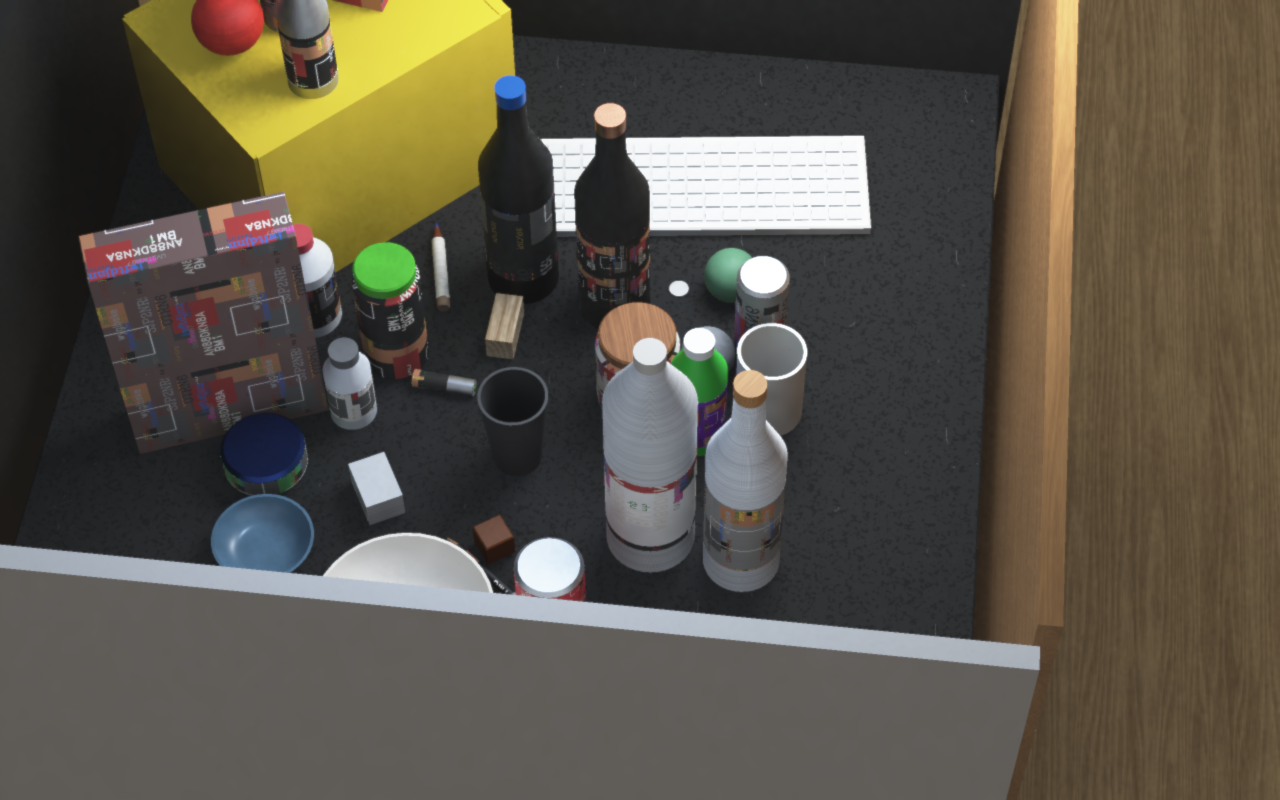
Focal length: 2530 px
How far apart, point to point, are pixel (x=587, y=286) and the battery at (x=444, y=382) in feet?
0.6
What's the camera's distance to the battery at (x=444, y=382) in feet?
8.6
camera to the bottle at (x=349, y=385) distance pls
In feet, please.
8.3
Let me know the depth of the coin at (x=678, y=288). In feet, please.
8.8
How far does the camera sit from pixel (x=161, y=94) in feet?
8.7
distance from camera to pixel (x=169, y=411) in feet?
8.3
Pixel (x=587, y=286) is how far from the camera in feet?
8.6
